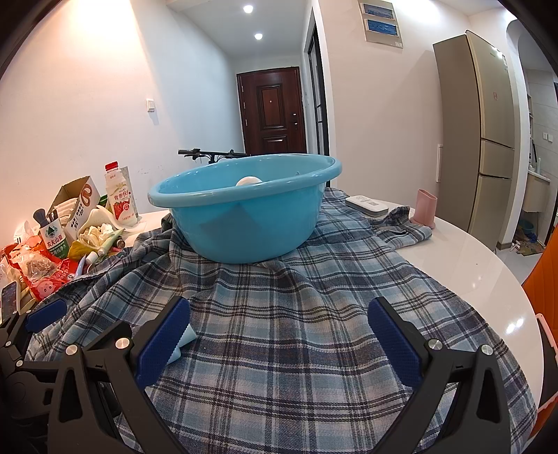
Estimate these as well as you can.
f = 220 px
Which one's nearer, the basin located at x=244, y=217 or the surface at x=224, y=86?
The closer one is the basin located at x=244, y=217.
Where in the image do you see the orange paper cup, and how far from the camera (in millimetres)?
I don't see an orange paper cup.
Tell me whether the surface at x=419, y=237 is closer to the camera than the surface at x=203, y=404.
No.
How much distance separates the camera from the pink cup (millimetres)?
It's 327 millimeters away.
